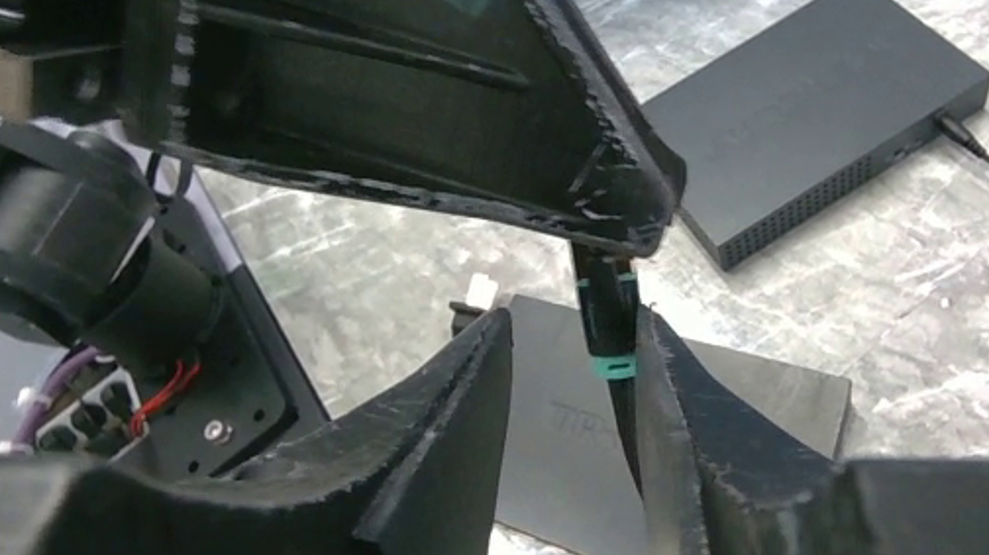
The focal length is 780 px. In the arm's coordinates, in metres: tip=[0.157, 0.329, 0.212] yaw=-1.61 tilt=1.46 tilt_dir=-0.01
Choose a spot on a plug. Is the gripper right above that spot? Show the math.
Plug: at (605, 316)
Where the gripper would land: (728, 548)
Offset right in the image ≈ 0.008 m, after correcting for the viewing angle (in raw pixels, the point is left of the landing spot)
Offset up in the image ≈ 0.000 m
Image right, in the arm's axes = (cos(yaw), sin(yaw)) = (cos(-1.61), sin(-1.61)) = (-0.039, -0.999)
Image up, in the arm's axes = (-sin(yaw), cos(yaw)) = (0.999, -0.039)
Move = offset right × image right + offset up × image up = 0.008 × (-0.039, -0.999) + 0.000 × (0.999, -0.039) = (0.000, -0.008) m
New position = tip + move = (0.157, 0.329) + (0.000, -0.008) = (0.157, 0.321) m
Length of the move = √(0.000² + (-0.008)²) = 0.008 m
Lined up (within 0.02 m)? 0.008 < 0.02, so yes
